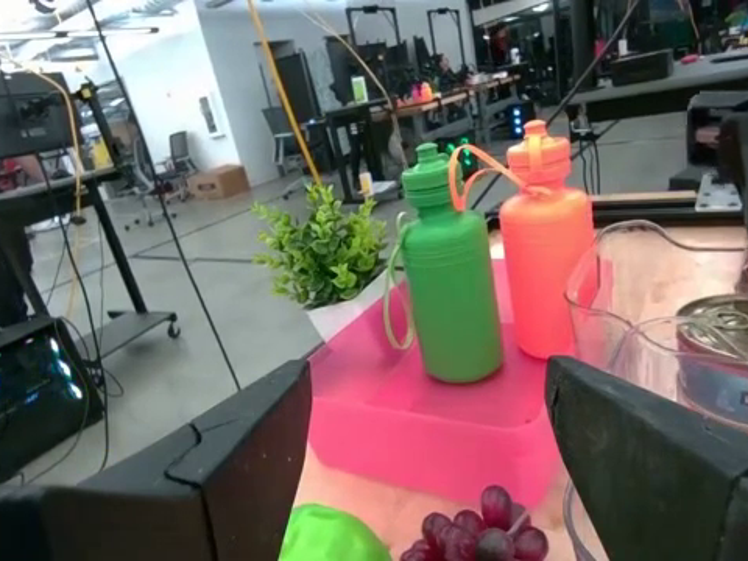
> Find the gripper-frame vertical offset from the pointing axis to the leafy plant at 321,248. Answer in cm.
6.6 centimeters down.
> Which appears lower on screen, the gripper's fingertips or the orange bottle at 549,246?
The gripper's fingertips.
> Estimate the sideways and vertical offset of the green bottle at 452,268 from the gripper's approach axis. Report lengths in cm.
4.5 centimeters to the right, 6.5 centimeters down.
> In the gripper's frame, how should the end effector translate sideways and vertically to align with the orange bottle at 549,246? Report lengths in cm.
12.0 centimeters to the right, 5.0 centimeters down.
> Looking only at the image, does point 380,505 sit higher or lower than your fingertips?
Lower.
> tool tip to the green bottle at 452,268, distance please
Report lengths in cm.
About 28.4 centimeters.
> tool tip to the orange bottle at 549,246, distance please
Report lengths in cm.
About 31.0 centimeters.
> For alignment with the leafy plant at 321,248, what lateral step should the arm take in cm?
6.3 centimeters to the left.
